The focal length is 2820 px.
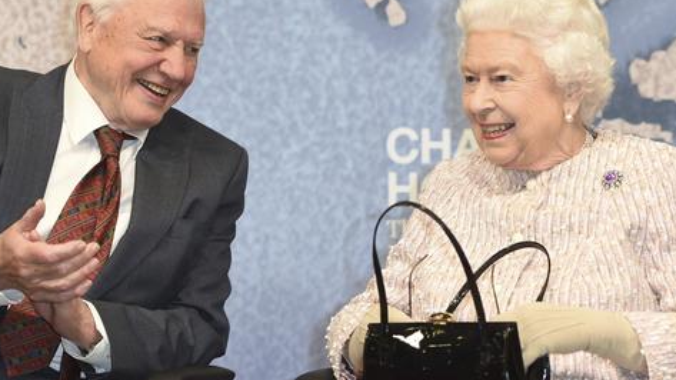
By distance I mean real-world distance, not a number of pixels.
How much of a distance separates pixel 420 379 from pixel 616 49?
123 inches

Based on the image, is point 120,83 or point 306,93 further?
point 306,93

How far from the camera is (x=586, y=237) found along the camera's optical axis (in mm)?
5839

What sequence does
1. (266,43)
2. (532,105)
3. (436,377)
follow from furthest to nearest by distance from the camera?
(266,43) > (532,105) > (436,377)

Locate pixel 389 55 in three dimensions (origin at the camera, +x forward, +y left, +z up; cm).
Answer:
(795, -15, 38)

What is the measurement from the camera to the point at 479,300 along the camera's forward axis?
16.6 feet

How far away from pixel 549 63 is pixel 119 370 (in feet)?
3.66

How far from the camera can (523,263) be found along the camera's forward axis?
5.92m

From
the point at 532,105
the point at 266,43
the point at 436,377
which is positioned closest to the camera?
the point at 436,377

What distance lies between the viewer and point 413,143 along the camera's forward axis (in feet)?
26.1

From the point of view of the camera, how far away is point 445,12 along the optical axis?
26.2 ft

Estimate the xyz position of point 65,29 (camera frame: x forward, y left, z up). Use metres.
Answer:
(7.87, 0.76, 0.45)

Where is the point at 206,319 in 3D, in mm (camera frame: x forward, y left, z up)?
(6255, 292, -287)

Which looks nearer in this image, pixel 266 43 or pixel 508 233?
pixel 508 233

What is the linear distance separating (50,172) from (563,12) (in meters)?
1.15

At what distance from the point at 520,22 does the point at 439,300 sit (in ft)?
2.03

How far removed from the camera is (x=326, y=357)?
25.9 ft

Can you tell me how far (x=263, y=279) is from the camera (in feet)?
26.1

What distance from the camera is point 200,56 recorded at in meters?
7.93

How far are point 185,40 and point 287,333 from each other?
1888 mm

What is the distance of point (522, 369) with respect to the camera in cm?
508

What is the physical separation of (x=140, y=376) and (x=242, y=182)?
740 mm

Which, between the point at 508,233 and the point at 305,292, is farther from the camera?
the point at 305,292
